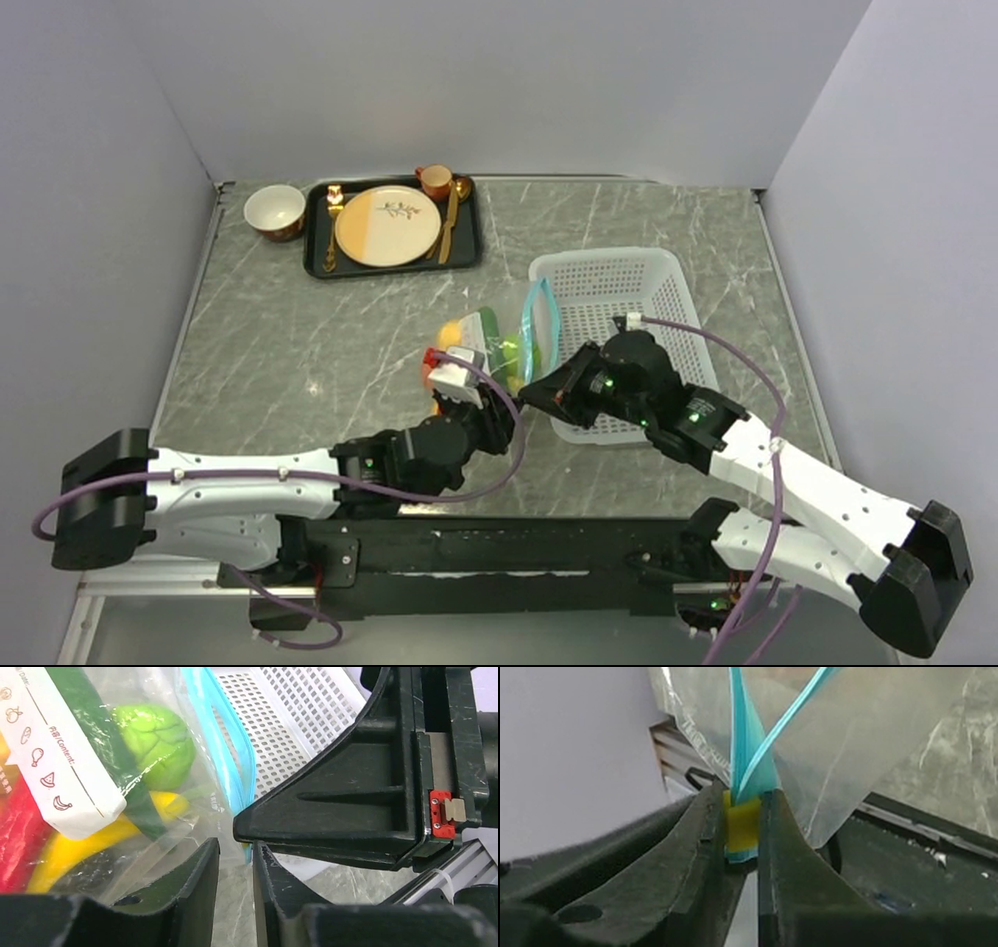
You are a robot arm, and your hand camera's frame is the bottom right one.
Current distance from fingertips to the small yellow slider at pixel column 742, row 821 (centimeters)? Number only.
1.0
